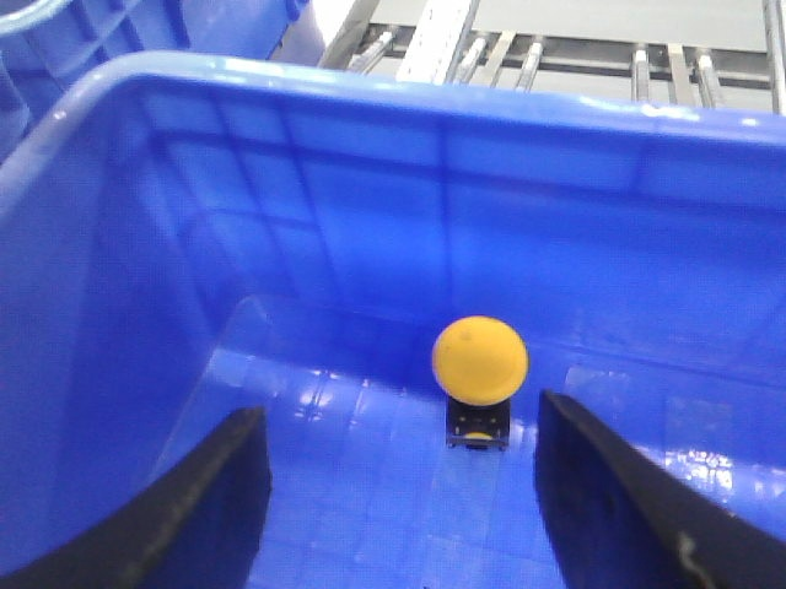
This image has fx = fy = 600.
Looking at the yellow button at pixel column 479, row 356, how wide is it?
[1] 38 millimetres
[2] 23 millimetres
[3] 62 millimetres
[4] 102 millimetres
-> [1] 38 millimetres
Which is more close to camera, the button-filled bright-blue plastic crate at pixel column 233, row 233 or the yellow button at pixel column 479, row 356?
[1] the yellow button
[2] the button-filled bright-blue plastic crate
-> [1] the yellow button
